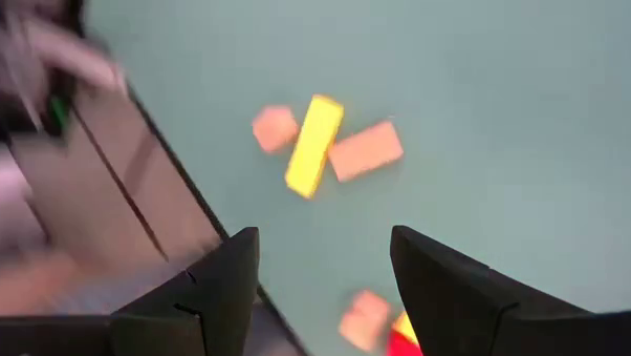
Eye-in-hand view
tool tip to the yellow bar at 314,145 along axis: 21.2 cm
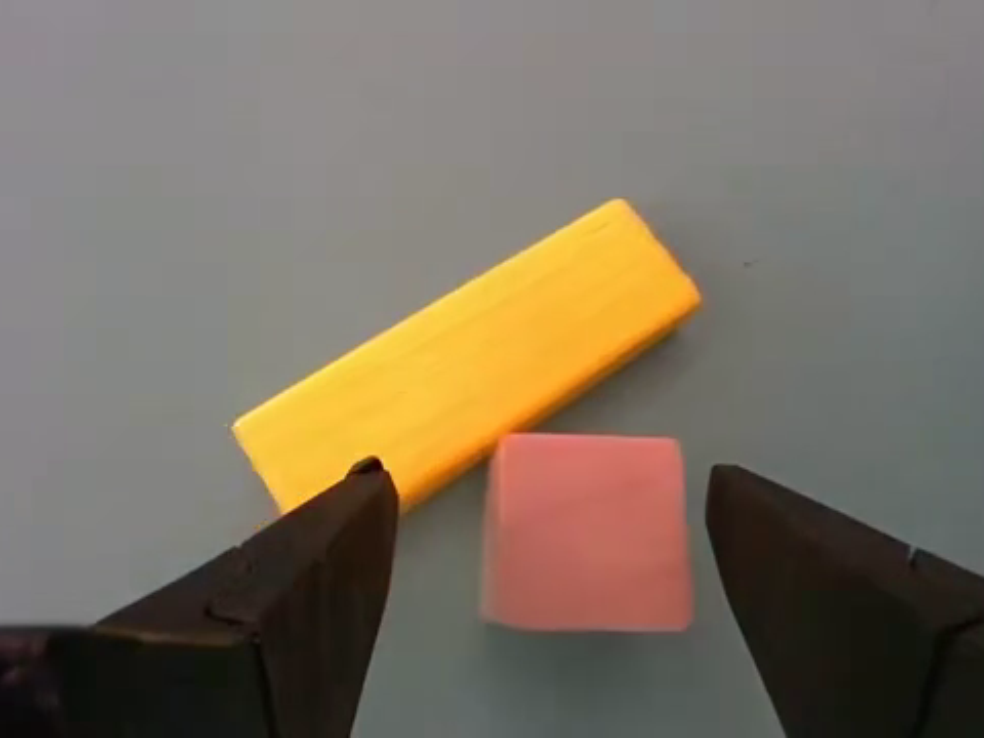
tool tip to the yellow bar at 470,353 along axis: 2.2 cm
